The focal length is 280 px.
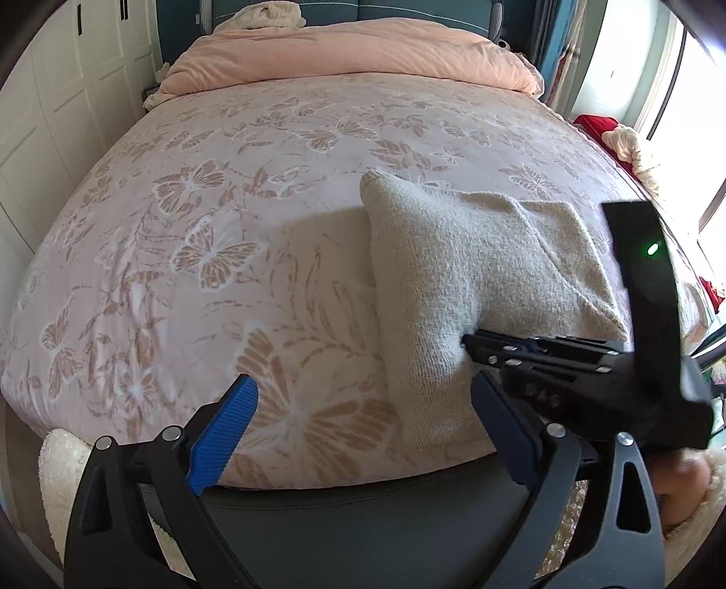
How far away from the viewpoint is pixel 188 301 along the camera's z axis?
0.775ft

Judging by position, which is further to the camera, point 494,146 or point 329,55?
point 329,55

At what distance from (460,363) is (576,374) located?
0.083 meters

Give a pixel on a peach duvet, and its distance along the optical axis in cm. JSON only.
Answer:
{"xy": [344, 54], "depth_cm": 70.2}

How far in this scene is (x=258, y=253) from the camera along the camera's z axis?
0.913 ft

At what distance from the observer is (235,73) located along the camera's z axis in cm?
64.7

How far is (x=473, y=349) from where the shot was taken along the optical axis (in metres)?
0.176

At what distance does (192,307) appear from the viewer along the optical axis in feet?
0.765

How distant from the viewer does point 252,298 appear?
0.811ft

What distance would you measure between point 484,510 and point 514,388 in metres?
0.162

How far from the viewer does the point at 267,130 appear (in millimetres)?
455

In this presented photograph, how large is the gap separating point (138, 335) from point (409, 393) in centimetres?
25.6

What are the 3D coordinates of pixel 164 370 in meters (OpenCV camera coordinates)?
(-0.175, 0.068, 0.198)

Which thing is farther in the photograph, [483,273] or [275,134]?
[275,134]

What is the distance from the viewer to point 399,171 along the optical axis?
38.5cm

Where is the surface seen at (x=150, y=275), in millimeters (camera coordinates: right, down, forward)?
(-239, -22, 251)

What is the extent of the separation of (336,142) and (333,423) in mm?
424

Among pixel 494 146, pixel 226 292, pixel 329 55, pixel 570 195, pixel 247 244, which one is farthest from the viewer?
pixel 329 55
